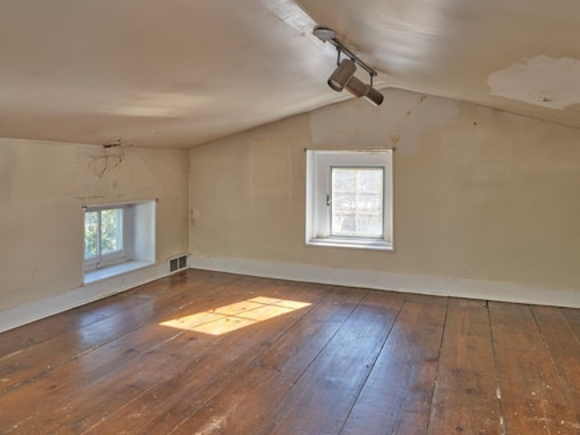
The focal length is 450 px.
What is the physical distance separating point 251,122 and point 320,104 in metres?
0.68

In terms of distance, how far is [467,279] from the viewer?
3.89 metres

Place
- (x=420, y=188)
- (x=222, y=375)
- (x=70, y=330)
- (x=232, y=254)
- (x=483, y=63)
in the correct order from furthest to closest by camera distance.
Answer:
(x=232, y=254), (x=420, y=188), (x=70, y=330), (x=222, y=375), (x=483, y=63)

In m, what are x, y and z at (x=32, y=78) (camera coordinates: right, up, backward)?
(-1.15, 0.63, -2.16)

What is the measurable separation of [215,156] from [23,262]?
6.96ft

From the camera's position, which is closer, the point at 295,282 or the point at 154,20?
the point at 154,20

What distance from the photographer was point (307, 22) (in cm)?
209

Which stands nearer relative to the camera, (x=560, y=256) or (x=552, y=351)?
(x=552, y=351)

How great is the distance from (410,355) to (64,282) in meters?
2.79

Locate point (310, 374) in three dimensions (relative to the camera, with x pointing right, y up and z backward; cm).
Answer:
(12, -90, -255)

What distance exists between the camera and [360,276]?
171 inches

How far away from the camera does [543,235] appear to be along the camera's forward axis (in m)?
3.59

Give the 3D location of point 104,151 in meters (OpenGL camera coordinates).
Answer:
(-1.59, 0.57, -4.07)

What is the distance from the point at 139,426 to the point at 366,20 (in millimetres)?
2056

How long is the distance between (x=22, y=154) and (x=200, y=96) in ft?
4.60

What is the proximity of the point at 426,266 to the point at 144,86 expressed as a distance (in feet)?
9.20

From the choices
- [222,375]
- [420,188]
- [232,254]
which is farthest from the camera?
[232,254]

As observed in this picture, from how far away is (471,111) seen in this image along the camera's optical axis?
3.77 meters

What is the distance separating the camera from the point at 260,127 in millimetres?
4716

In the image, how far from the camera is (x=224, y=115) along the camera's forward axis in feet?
12.4

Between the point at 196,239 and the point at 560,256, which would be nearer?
the point at 560,256

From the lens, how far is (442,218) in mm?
3952

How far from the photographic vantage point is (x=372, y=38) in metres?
2.15
